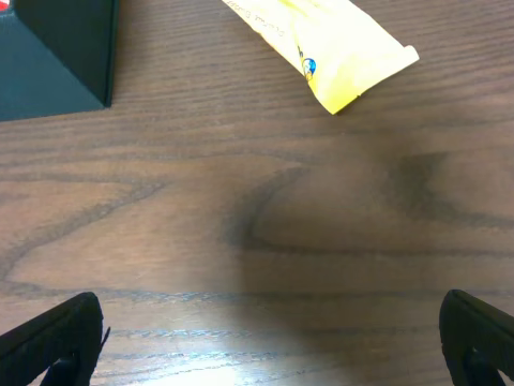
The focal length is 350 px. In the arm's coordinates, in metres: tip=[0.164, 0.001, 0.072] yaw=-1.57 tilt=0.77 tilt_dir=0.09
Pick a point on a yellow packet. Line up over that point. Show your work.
Yellow packet: at (334, 43)
Spot straight below the gripper: (280, 316)
Error right in the picture ≈ 0.033 m
Error up in the picture ≈ 0.140 m
Picture right, in the arm's axes = (cos(yaw), sin(yaw)) = (cos(-1.57), sin(-1.57)) = (0.001, -1.000)
Picture up, in the arm's axes = (-sin(yaw), cos(yaw)) = (1.000, 0.001)
Move = error right × picture right + error up × picture up = 0.033 × (0.001, -1.000) + 0.140 × (1.000, 0.001) = (0.140, -0.033) m
Goal = tip + move = (0.164, 0.001) + (0.140, -0.033) = (0.304, -0.032) m
Distance to move = √(0.140² + (-0.033)²) = 0.144 m
Lined up to begin with (within 0.02 m)? 0.144 ≥ 0.02, so no
